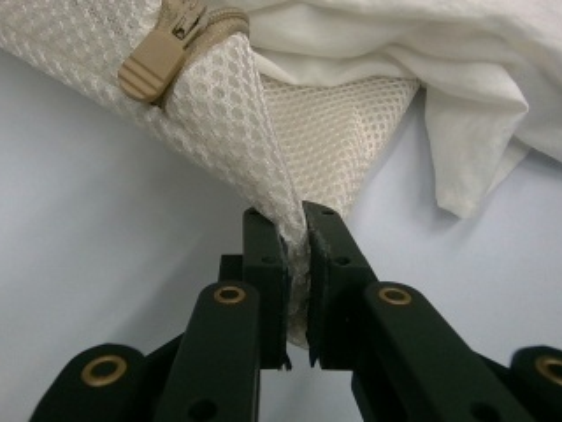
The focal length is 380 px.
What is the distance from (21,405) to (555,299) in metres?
0.224

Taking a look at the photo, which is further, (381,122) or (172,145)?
(381,122)

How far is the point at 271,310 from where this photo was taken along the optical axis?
8.0cm

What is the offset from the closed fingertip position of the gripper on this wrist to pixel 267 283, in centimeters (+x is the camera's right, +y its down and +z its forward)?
(-0.4, 0.8, -3.5)

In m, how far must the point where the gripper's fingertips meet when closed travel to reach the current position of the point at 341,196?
0.048

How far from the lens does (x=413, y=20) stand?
6.60 inches

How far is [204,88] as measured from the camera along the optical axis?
0.089 m

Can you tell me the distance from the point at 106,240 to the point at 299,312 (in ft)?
0.299

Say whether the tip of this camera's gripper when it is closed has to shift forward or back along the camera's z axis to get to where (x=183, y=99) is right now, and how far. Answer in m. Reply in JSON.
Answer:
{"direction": "back", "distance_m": 0.024}

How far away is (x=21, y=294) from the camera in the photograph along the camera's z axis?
0.135 m

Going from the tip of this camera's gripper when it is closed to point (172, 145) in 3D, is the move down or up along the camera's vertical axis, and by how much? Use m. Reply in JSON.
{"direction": "up", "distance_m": 0.025}

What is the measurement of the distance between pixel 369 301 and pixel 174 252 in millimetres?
101

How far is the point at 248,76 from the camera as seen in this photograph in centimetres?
9.2

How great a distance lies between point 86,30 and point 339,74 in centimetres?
11.5

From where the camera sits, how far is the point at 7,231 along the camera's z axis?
5.65 inches

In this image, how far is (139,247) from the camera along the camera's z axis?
0.494 feet

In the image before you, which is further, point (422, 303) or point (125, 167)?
point (125, 167)

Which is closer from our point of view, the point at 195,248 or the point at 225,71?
the point at 225,71

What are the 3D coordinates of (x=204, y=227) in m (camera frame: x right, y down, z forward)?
(-0.032, 0.007, 0.160)

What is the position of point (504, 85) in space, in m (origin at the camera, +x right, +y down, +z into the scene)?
(0.097, -0.055, 0.172)

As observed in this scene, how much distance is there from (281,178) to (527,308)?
0.487ft

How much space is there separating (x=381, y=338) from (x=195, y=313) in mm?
32

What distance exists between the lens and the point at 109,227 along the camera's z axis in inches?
5.94

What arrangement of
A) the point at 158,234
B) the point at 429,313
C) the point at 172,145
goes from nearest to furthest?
the point at 429,313 < the point at 172,145 < the point at 158,234

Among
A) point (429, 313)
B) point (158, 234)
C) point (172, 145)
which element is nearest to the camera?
point (429, 313)

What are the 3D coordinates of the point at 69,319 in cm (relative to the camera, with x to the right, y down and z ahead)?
(-7.8, 4.0, 13.5)

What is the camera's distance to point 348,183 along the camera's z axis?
160 mm
